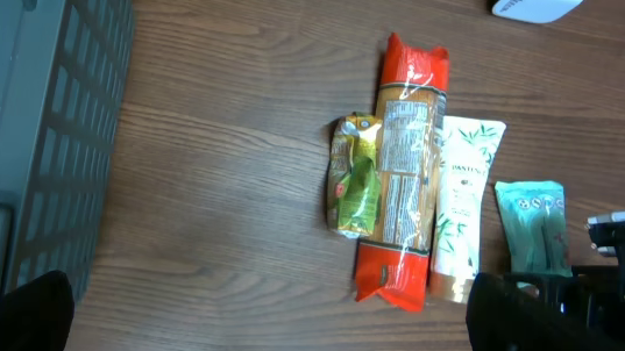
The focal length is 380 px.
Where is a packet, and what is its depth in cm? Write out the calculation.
Position in the image: (352, 173)
Opposite edges: (352, 237), (355, 114)
Apparent span = √((355 − 352)² + (237 − 114)²) = 123 px
Real span ≈ 12.7 cm
Depth = focal length × real span / apparent span = 380 × 12.7 / 123 = 39.2 cm
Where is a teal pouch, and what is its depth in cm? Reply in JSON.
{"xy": [531, 199], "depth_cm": 44.3}
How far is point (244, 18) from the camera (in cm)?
45.2
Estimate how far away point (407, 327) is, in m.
0.438
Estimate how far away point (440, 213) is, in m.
0.417
